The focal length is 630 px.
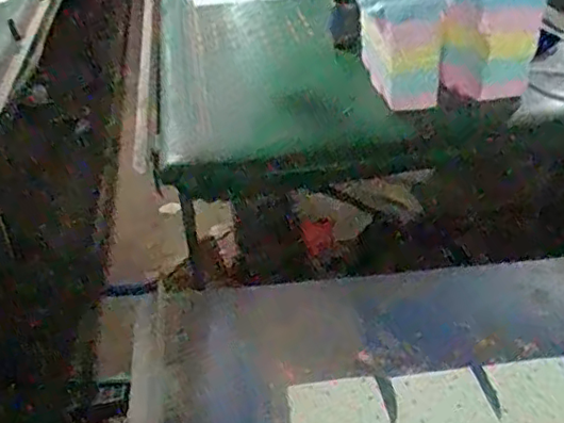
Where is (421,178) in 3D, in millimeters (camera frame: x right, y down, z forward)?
(405, -93, 1858)

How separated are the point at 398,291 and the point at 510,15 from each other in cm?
100.3

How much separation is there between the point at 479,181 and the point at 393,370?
47.93 inches

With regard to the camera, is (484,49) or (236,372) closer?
(236,372)

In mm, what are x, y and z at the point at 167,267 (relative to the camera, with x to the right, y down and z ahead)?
(-393, 194, 2144)

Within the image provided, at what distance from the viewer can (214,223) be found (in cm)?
223.9

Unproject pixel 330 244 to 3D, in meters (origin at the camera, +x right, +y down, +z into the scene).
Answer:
(0.154, 0.107, 2.017)

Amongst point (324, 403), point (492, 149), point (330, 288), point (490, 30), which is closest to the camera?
point (324, 403)

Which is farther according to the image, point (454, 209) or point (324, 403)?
point (454, 209)

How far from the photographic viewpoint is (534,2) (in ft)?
5.234

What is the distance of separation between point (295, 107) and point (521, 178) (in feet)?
2.310

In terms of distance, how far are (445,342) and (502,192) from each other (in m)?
1.221

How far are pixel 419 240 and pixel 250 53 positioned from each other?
3.519ft

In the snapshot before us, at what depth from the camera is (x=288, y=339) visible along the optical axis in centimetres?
82.0

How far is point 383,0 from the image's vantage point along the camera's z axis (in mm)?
1629

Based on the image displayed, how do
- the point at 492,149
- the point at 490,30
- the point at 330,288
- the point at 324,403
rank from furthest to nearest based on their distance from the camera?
the point at 492,149 → the point at 490,30 → the point at 330,288 → the point at 324,403

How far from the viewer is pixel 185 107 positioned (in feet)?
6.348

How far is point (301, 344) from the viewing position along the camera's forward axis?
0.811 m

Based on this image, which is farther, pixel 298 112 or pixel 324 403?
pixel 298 112

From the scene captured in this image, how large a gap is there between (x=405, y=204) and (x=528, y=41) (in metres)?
0.543

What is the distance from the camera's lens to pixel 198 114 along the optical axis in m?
1.899

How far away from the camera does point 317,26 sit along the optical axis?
249.3cm

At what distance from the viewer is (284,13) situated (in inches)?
100.23
